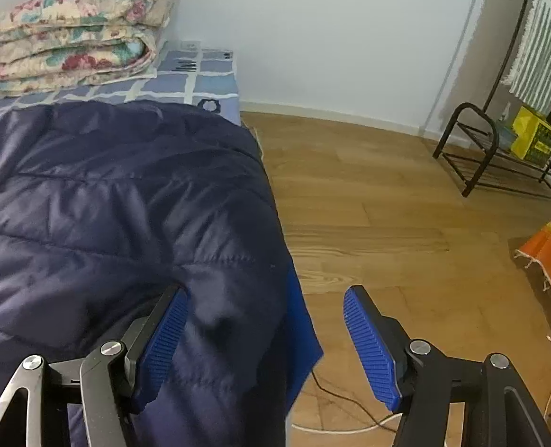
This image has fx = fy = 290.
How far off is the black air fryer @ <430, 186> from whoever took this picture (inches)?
Black air fryer not found
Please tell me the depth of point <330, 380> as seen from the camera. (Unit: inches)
20.9
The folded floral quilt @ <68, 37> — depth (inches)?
18.9
